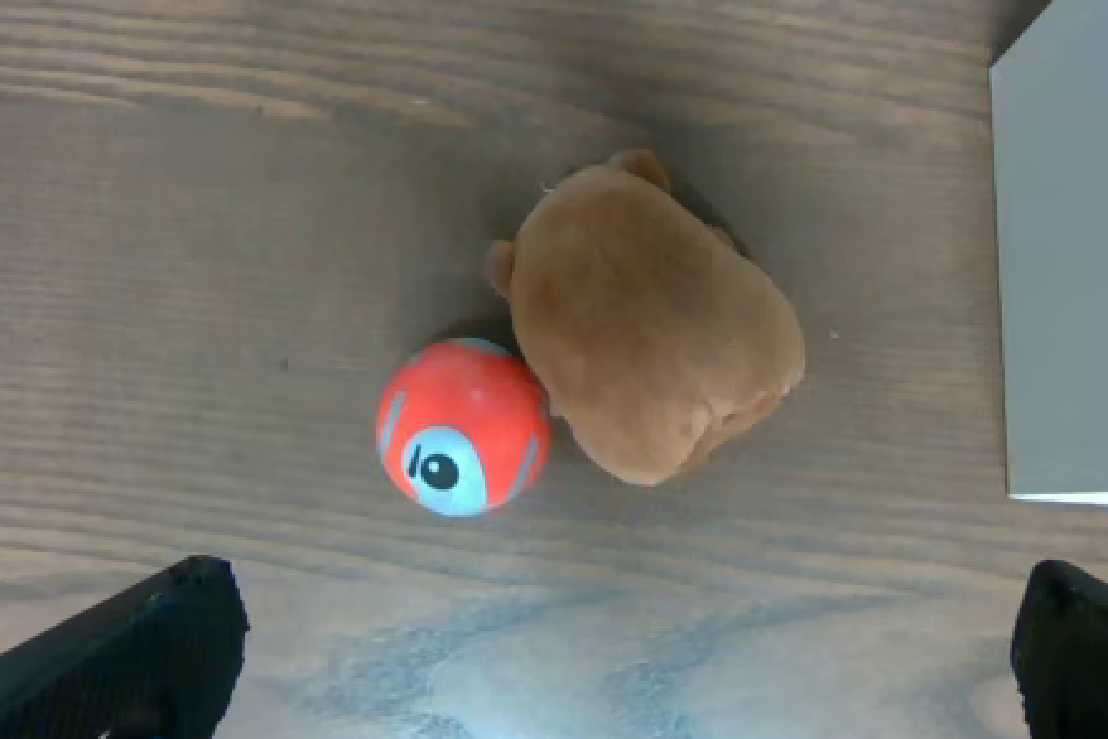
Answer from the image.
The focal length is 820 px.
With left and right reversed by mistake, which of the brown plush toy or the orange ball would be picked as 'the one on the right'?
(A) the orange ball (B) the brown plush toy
(A)
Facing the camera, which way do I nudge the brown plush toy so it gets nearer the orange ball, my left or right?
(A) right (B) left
(A)
